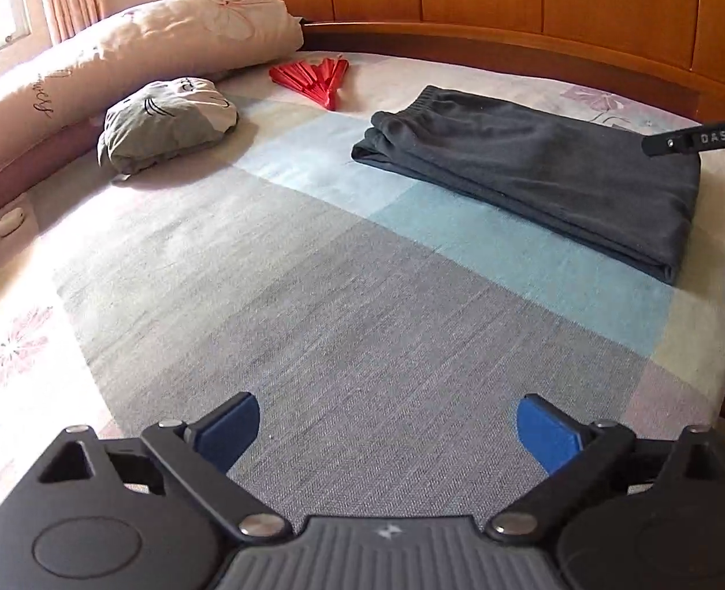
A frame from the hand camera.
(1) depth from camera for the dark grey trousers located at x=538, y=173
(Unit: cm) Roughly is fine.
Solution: 33 centimetres
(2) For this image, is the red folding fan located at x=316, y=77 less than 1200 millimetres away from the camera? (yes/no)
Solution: yes
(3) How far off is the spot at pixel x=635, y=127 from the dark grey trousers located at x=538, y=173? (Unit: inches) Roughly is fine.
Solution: 10 inches
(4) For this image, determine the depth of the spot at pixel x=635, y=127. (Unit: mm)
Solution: 430 millimetres
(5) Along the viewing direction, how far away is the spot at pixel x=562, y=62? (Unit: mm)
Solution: 572 millimetres
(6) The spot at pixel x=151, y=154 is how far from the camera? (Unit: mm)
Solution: 492 millimetres
